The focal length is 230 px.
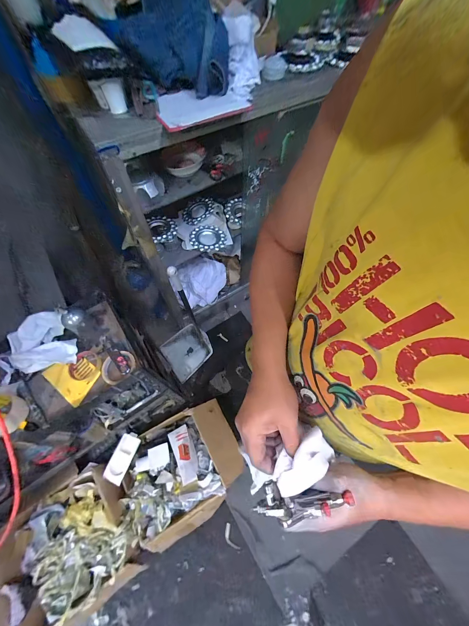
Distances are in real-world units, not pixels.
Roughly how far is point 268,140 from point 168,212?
547 mm

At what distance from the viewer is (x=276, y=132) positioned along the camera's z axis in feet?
2.407

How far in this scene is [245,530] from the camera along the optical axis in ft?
3.446

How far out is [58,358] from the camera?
25.75 inches

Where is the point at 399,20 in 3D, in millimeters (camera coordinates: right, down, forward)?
(106, -189, 150)

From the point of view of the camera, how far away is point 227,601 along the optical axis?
0.942 m

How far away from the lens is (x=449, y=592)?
40.19 inches

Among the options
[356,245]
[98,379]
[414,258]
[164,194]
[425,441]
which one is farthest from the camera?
[164,194]

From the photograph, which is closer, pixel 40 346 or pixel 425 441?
pixel 425 441

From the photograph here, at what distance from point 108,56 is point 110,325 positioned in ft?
2.024

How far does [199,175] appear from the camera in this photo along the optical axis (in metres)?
0.804

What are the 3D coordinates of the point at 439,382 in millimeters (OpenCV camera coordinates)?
(167, 57, 189)

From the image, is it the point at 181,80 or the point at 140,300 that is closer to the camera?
the point at 181,80

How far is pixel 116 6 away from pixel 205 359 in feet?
4.122

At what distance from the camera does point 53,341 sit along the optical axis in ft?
2.252

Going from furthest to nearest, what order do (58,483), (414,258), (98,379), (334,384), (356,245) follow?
1. (58,483)
2. (98,379)
3. (334,384)
4. (356,245)
5. (414,258)

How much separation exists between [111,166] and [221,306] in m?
1.050

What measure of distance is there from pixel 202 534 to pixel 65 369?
0.964m

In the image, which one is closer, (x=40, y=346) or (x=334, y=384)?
(x=334, y=384)

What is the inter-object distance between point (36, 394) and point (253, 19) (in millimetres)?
1215

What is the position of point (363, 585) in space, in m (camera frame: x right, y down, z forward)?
(0.558, 1.179, 1.006)

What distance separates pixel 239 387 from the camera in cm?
132.4

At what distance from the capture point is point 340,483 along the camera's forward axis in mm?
279
